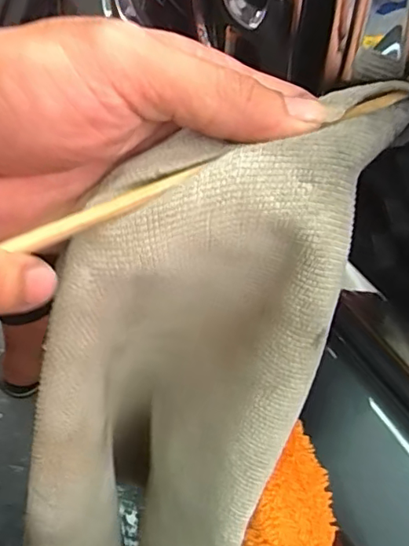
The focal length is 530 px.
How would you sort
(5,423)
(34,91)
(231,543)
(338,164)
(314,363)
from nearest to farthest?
(34,91) < (338,164) < (314,363) < (231,543) < (5,423)

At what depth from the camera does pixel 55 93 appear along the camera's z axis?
0.482ft

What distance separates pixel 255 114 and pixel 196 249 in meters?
0.046

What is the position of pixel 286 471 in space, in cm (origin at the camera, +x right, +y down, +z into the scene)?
(3.6, 8.6, 22.6)

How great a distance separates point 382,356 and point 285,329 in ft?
0.284

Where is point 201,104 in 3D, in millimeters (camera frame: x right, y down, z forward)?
(-1, -51, 160)

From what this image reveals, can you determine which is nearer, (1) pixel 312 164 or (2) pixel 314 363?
(1) pixel 312 164

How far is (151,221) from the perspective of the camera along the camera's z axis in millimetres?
161

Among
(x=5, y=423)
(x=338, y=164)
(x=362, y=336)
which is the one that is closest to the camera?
(x=338, y=164)

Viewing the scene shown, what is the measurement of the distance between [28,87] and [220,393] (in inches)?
5.36

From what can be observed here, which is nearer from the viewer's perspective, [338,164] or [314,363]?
[338,164]

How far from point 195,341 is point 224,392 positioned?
28 mm

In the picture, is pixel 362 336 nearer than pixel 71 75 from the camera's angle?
No

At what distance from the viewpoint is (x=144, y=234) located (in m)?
0.162

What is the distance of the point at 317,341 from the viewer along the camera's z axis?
7.41 inches

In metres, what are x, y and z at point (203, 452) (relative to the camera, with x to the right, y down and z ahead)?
(0.000, 0.079, 0.230)

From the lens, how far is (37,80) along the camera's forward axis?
0.146m

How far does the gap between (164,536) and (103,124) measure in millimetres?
217

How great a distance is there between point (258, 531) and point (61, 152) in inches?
6.62

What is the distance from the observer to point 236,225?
0.166 metres

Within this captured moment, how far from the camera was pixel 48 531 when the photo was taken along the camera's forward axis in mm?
228

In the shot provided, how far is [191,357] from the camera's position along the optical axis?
239 mm

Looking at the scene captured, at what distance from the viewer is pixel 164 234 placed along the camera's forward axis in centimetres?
16.2
